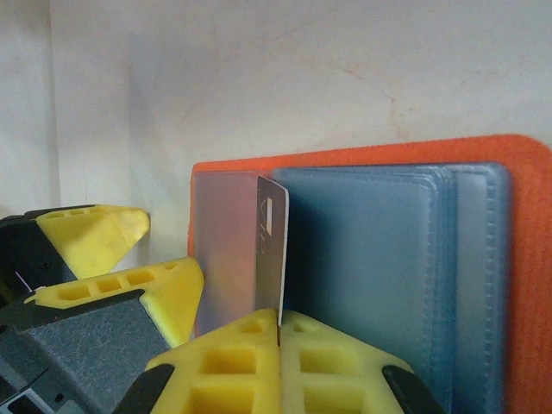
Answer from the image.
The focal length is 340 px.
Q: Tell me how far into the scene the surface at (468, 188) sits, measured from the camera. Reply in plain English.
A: The surface at (468, 188) sits about 6.6 cm away.
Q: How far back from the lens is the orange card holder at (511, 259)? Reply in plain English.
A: 6.2 cm or so.
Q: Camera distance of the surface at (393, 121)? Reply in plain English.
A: Around 8.6 cm.
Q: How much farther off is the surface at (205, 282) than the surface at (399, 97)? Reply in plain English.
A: About 7.9 cm.
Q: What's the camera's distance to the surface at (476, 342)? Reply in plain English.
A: Roughly 6.5 cm from the viewpoint.
